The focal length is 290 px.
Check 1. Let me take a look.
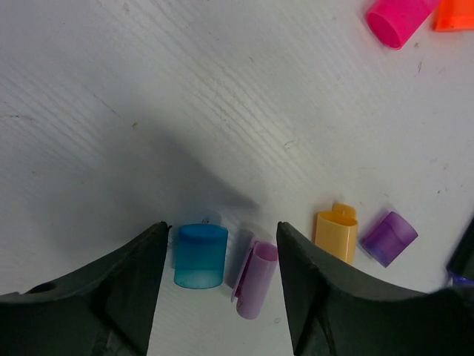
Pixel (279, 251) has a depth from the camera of 139 millimetres.
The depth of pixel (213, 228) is 154 millimetres.
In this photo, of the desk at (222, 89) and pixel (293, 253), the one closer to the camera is pixel (293, 253).
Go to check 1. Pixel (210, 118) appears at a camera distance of 141 millimetres.
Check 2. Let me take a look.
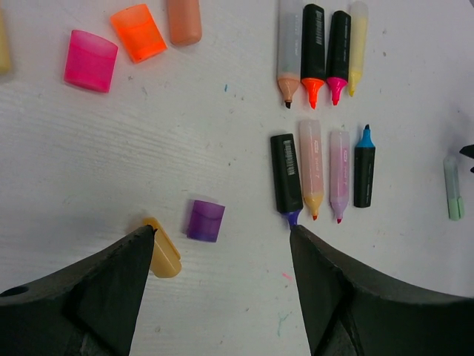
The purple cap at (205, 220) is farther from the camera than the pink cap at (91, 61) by 51 millimetres.
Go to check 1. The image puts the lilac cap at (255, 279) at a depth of 154 millimetres.
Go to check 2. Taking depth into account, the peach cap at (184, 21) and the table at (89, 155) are 113 millimetres apart.
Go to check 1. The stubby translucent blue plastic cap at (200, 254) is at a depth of 147 millimetres.
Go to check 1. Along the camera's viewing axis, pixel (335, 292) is 69 millimetres out.
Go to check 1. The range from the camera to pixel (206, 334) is 180 millimetres.
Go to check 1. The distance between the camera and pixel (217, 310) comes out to 177 millimetres.
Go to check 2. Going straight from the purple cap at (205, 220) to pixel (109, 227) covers 68 millimetres.
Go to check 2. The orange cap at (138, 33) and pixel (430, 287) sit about 568 millimetres from each other.
